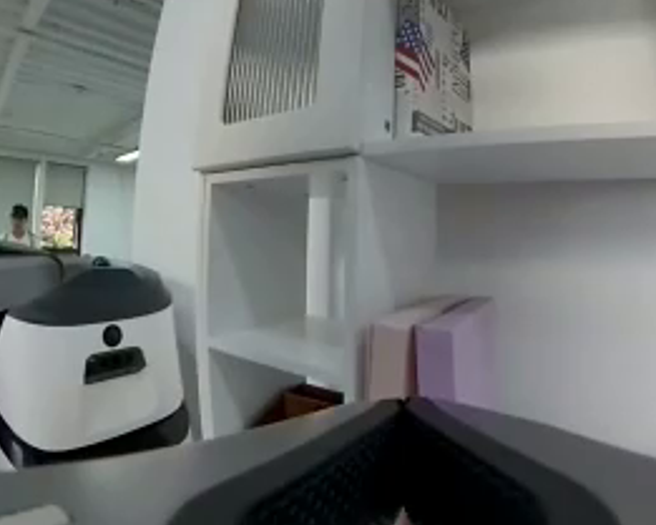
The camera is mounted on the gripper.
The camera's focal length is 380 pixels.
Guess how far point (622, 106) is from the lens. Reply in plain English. Maybe 16 inches.
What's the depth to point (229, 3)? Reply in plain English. The depth is 21 inches.
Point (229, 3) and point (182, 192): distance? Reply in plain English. Just about 34 inches.
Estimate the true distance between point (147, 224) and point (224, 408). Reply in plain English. About 43 inches, straight-line.
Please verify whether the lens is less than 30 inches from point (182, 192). No
